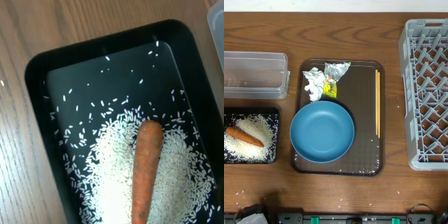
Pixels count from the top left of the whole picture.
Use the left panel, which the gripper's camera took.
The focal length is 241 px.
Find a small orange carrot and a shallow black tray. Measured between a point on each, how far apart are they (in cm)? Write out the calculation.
Small orange carrot: at (144, 165), depth ~ 25.9 cm
Shallow black tray: at (81, 92), depth ~ 28.0 cm
Offset in the image plane ~ 10.7 cm
Depth offset = 28.0 - 25.9 = 2.1 cm
Total distance = sqrt(offset in the image plane**2 + depth offset**2) = sqrt(10.7**2 + 2.1**2) = 10.9 cm
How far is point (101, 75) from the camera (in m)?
0.28
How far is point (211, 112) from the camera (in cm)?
27.4
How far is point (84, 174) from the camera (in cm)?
27.1
